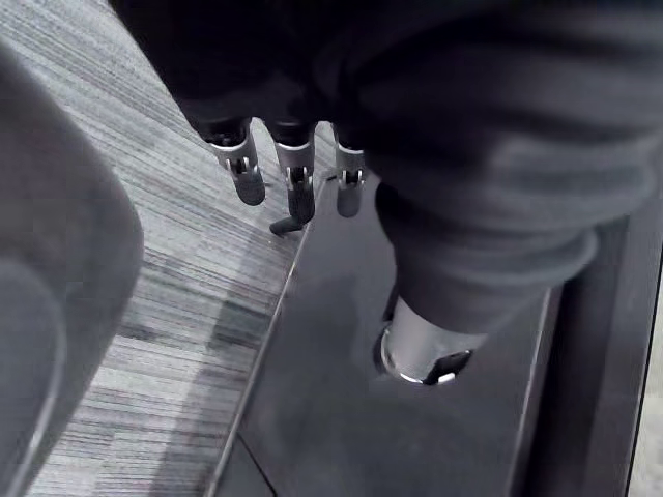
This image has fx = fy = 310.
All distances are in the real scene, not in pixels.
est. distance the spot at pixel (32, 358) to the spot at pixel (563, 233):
21 cm
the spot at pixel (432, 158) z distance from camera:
6 cm
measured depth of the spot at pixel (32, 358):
14 cm
